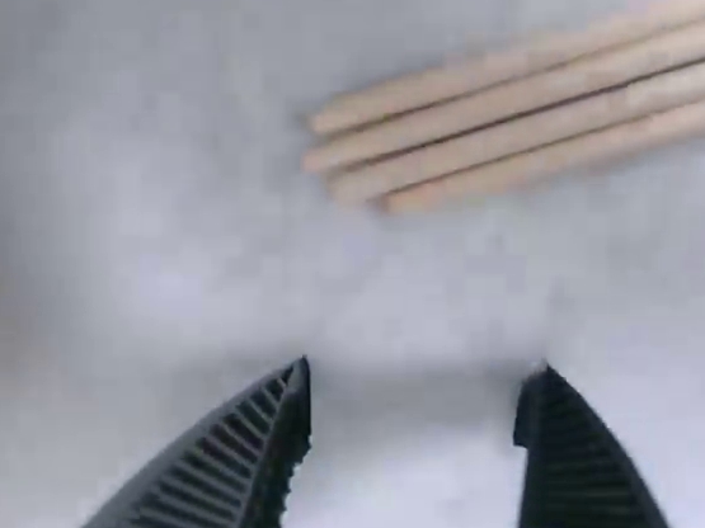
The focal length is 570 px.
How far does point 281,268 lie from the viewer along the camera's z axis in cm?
12.0

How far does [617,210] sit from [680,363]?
0.04 m

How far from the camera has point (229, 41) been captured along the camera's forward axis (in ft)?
0.35

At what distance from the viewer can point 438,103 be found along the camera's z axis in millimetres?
108

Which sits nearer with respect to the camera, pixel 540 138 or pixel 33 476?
pixel 540 138

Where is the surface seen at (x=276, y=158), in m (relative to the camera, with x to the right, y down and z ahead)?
(-0.015, -0.021, 0.113)

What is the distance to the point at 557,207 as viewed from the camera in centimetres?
11.6

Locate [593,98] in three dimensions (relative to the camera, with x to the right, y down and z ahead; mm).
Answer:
(45, -31, 108)

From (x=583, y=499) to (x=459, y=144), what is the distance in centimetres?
6.5

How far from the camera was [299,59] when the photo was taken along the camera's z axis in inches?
4.19

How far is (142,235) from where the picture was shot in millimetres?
118

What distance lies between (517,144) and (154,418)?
9.9 cm

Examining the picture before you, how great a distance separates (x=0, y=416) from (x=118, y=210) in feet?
0.20

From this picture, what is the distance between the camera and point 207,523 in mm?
83

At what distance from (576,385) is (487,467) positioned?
28mm

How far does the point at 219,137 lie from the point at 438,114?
0.04 meters

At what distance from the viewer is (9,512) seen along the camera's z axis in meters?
0.14

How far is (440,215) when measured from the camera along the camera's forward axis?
0.12 m

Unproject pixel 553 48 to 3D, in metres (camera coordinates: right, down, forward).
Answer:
(0.036, -0.039, 0.105)

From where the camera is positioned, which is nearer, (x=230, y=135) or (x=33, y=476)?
(x=230, y=135)
